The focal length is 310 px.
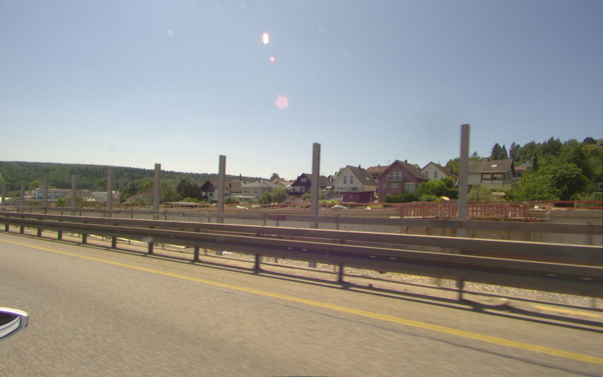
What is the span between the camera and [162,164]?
1708 cm

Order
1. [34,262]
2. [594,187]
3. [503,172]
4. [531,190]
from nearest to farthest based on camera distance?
[34,262] < [531,190] < [594,187] < [503,172]

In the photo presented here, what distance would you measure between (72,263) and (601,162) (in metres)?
110

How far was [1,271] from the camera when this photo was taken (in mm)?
6332

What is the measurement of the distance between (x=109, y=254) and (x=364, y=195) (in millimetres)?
66847

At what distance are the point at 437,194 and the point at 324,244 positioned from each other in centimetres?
6784

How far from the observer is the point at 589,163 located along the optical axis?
71.3m

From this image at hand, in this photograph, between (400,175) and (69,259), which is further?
(400,175)

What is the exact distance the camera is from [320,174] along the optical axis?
11.7 m

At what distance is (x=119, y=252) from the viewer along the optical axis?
8.80 metres

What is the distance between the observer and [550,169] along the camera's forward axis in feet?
203

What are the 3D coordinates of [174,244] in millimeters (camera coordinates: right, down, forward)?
(-3805, 1451, 9220)

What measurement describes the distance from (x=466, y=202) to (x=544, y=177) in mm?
69027

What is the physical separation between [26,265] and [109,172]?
14.1 m

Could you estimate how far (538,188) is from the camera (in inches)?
2091

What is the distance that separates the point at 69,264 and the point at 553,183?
6929cm

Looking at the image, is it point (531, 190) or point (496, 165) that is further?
point (496, 165)

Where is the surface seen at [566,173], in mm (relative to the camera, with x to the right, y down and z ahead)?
(50293, -3748, 58596)

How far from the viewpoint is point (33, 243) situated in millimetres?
10244

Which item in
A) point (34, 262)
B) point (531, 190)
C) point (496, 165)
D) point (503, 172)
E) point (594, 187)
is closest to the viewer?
point (34, 262)

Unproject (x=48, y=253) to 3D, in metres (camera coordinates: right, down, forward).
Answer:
(-7.08, 1.58, 8.61)

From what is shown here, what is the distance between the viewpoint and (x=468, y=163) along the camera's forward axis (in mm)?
8854

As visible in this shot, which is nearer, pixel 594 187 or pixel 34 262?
pixel 34 262
